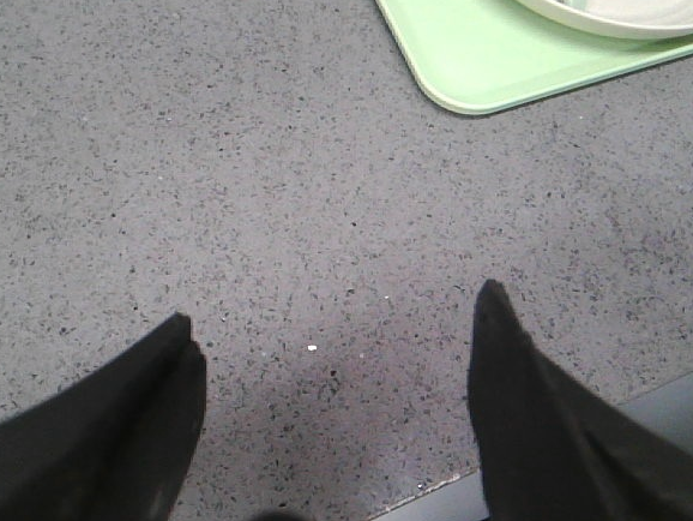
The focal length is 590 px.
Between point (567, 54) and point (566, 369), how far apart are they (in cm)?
19.7

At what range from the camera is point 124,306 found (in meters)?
0.286

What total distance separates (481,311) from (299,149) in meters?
0.222

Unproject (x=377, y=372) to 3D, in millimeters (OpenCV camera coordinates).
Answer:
(15, 53, 283)

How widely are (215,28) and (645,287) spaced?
0.939 feet

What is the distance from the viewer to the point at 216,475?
0.858ft

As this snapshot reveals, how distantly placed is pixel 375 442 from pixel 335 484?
0.082 ft

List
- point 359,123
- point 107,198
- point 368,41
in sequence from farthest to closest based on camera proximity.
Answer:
point 368,41 → point 359,123 → point 107,198

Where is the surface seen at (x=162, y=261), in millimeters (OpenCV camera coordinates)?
(-92, 0, 296)

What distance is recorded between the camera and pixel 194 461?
26.2 centimetres

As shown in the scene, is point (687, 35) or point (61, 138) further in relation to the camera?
point (687, 35)

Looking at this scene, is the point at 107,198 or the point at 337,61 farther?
the point at 337,61

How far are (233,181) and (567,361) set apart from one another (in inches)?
7.63

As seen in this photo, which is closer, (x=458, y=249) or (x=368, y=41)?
(x=458, y=249)

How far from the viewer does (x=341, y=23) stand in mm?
362

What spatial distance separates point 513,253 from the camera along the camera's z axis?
1.018 feet

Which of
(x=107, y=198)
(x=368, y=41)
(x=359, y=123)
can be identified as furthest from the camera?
(x=368, y=41)

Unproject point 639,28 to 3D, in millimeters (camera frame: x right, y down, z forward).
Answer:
(173, -137, 343)

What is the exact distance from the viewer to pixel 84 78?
33.4cm

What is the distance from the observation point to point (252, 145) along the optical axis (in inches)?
12.80

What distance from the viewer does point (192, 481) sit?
0.851ft

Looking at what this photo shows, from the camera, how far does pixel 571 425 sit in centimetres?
8.1

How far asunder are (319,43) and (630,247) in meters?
0.214
